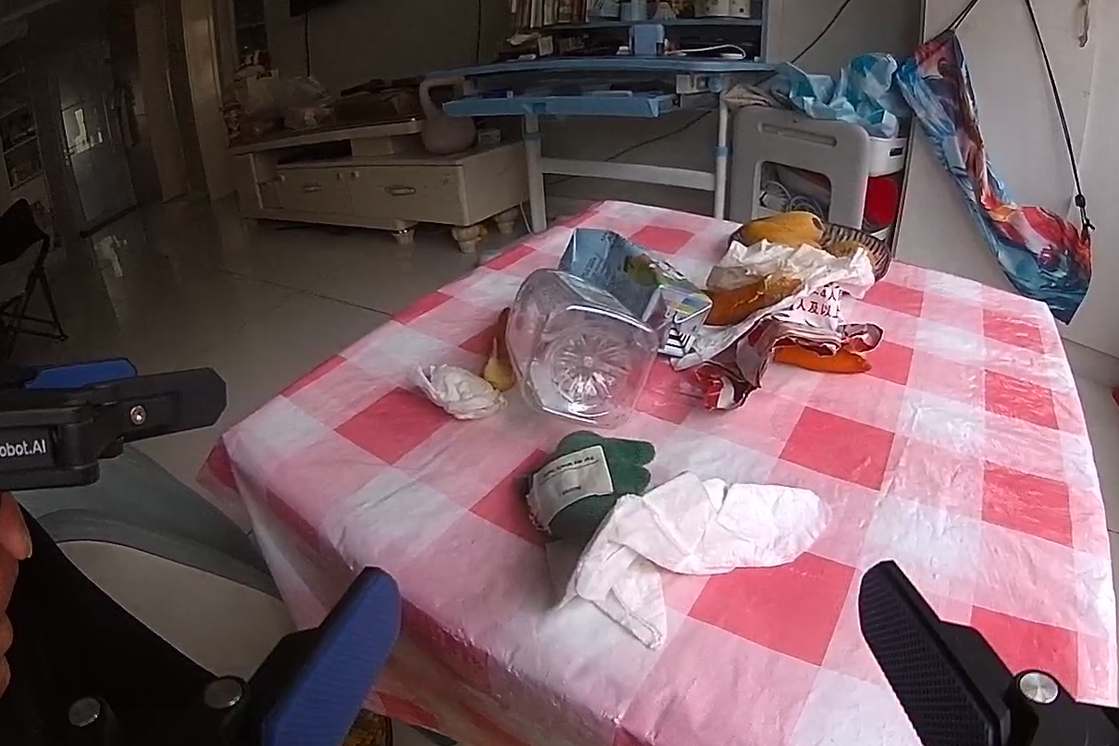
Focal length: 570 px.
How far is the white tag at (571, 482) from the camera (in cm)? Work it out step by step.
True size ≈ 4.0 cm
Endpoints: (529, 507), (607, 462)
Apparent size = √((607 - 529)² + (507 - 462)²) = 90 px
Depth = focal length · true size / apparent size = 570 · 4.0 / 90 = 25.3 cm
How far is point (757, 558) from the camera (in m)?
0.23
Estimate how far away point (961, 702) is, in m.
0.07
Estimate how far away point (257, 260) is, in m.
1.84
